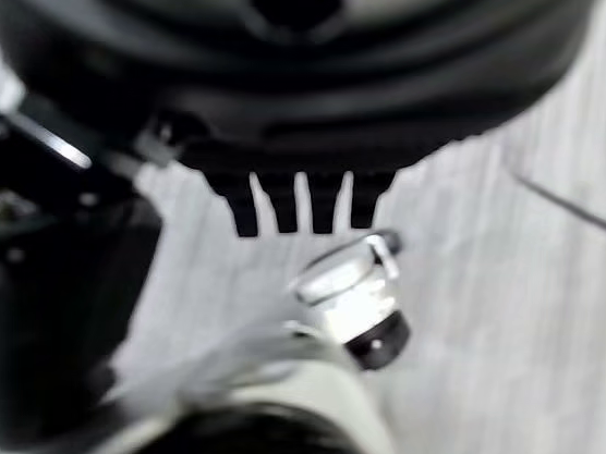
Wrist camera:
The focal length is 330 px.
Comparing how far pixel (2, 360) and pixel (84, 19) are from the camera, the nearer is pixel (84, 19).
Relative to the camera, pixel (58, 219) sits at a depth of 113 millimetres.
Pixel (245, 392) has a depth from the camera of 152 millimetres.
